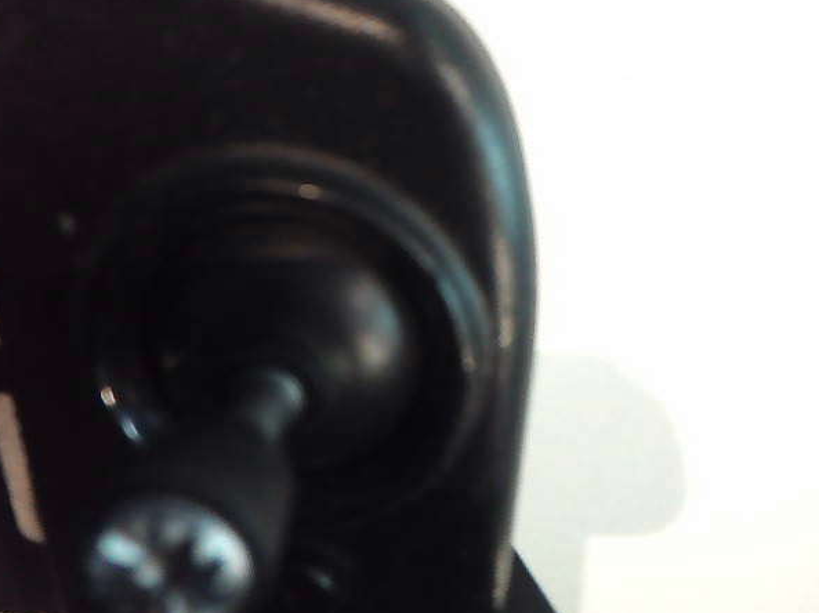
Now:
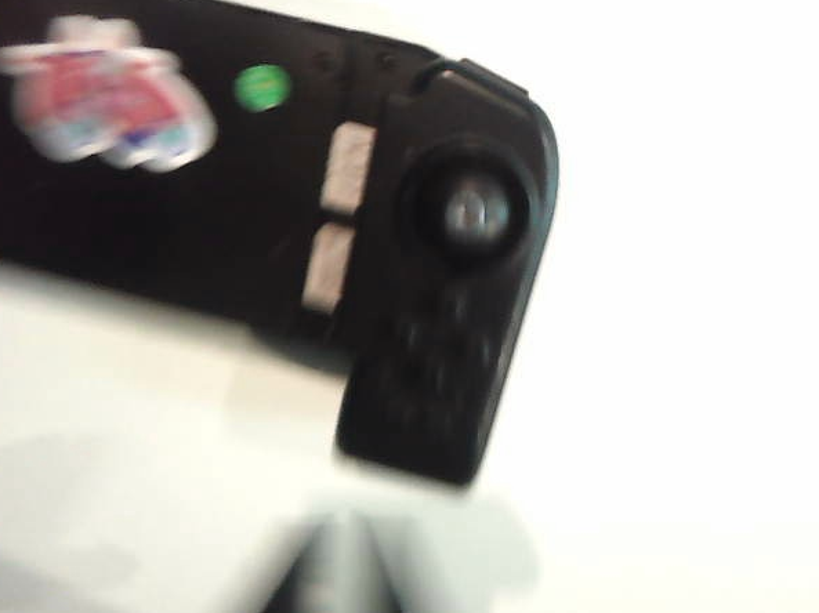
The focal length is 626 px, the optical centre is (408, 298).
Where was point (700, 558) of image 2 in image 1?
out of view
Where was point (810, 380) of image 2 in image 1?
out of view
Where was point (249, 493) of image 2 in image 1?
out of view
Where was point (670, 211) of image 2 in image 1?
[778, 201]
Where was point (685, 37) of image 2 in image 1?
out of view
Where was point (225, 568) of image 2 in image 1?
out of view
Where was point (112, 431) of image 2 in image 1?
out of view
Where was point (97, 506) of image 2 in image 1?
out of view
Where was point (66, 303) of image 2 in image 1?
out of view
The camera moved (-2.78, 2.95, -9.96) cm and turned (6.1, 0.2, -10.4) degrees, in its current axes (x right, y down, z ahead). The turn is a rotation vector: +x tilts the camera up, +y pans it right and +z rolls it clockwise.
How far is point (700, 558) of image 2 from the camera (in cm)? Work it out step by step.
Match in image 1: out of view, so can't triangulate
Depth ≈ 21.5 cm
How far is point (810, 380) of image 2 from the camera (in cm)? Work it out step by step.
Match in image 1: out of view, so can't triangulate
Depth ≈ 19.0 cm
